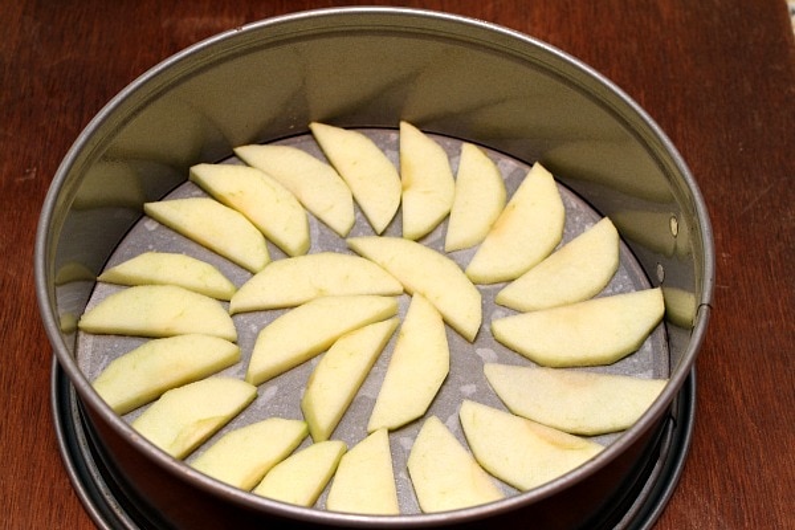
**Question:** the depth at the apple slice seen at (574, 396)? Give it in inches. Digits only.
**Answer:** 22.1

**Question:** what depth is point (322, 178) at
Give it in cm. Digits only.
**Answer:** 62.4

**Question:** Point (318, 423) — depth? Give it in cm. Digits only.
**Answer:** 54.7

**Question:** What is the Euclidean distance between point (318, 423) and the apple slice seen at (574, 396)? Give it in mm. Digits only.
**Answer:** 96

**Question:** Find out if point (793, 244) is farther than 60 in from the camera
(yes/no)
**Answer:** No.

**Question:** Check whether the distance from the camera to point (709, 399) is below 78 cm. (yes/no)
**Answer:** Yes.

